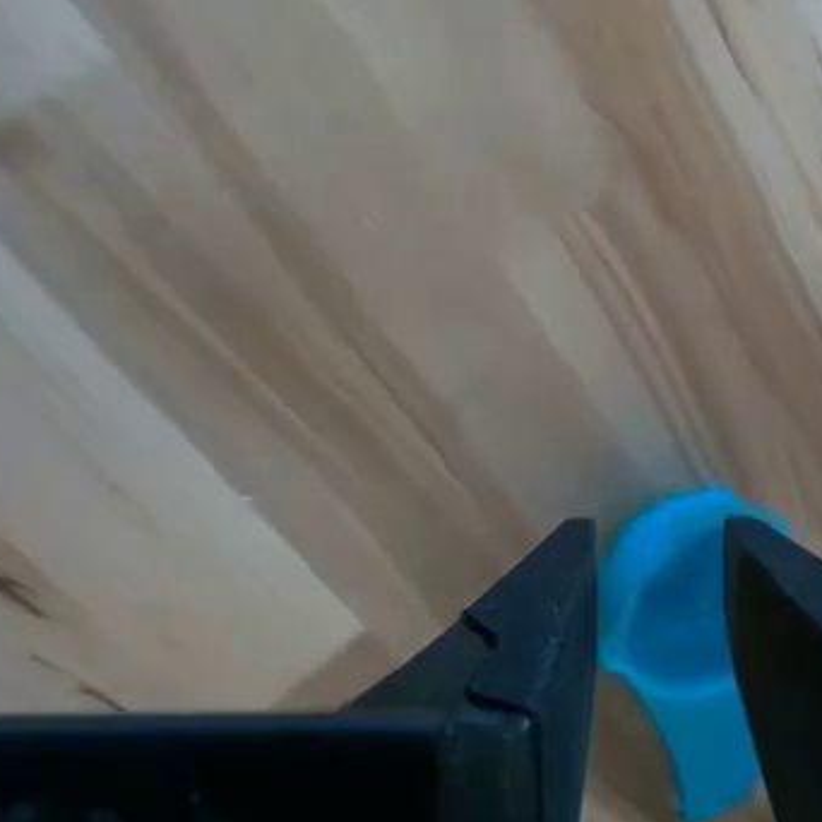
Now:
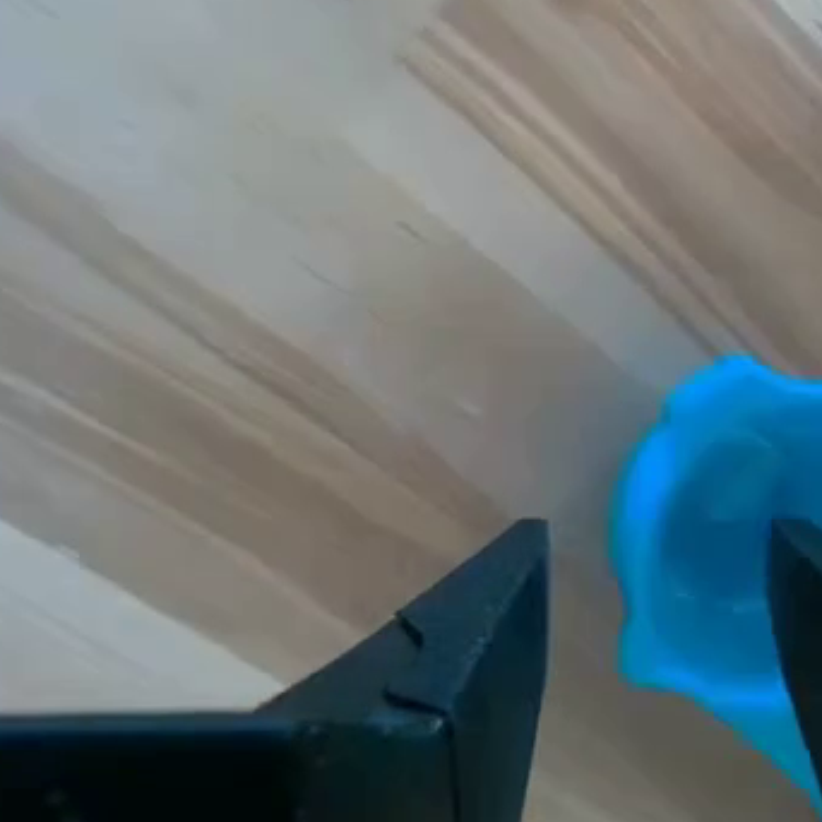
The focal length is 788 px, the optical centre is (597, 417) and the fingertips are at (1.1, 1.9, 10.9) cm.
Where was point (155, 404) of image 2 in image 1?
[349, 426]
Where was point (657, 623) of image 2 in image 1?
[632, 640]
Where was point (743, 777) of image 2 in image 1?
[660, 779]
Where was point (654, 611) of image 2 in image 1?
[632, 633]
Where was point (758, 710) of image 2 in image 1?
[685, 705]
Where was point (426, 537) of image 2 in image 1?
[491, 553]
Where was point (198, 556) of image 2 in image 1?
[348, 540]
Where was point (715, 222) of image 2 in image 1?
[718, 388]
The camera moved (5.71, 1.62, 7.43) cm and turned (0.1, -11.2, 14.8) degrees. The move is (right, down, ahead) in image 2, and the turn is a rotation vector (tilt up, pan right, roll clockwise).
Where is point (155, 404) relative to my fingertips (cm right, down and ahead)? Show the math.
Same point in image 1: (349, 426)
Lens distortion: small
With the camera's turn undone = (349, 426) rotated by (-0.1, 11.2, -14.8) degrees = (519, 468)
Disparity in x = 519 - 155 = 364 px
Pixels from centre = 519 - 597 = -78 px
Depth = (focal length * move right - pixels from centre * move ahead) / disparity = (788 * 5.71 - (-78) * 7.43) / 364 = (4499.48 - (-579.54)) / 364 = 5079.02 / 364 = 14.0 cm
Right of the camera = (x - centre x) * depth / focal length = (155 - 597) * 14.0 / 788 = -7.9 cm
Down from the camera = (y - centre y) * depth / focal length = (404 - 417) * 14.0 / 788 = -0.2 cm
From the fingertips = (right, down, depth) - fingertips = (-7.9, -0.2, 14.0) - (1.1, 1.9, 10.9) = (-9.0, -2.1, 3.1) cm
Between the fingers? no
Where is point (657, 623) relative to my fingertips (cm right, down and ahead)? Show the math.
Same point in image 1: (632, 640)
Lens distortion: small
With the camera's turn undone = (632, 640) rotated by (-0.1, 11.2, -14.8) degrees = (847, 612)
Disparity in x = 847 - 657 = 190 px
Pixels from centre = 847 - 597 = 250 px
Depth = (focal length * move right - pixels from centre * move ahead) / disparity = (788 * 5.71 - 250 * 7.43) / 190 = (4499.48 - 1857.5) / 190 = 2641.98 / 190 = 13.9 cm
Right of the camera = (x - centre x) * depth / focal length = (657 - 597) * 13.9 / 788 = 1.1 cm
Down from the camera = (y - centre y) * depth / focal length = (623 - 417) * 13.9 / 788 = 3.6 cm
From the fingertips = (right, down, depth) - fingertips = (1.1, 3.6, 13.9) - (1.1, 1.9, 10.9) = (0.0, 1.7, 3.0) cm
Between the fingers? no
